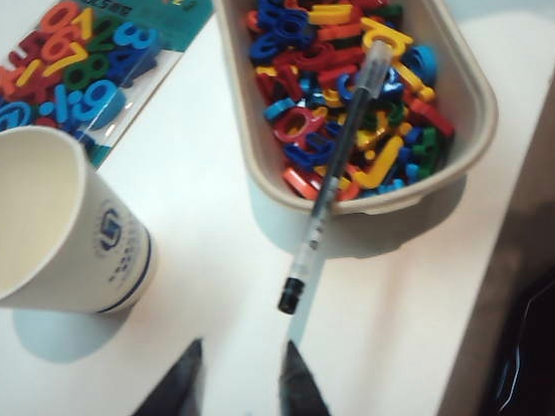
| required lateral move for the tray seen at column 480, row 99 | right |
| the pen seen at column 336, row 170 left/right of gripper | right |
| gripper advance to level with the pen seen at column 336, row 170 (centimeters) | 10.4 |
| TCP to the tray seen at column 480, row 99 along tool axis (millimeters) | 130 |
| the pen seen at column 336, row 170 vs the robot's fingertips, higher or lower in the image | higher |
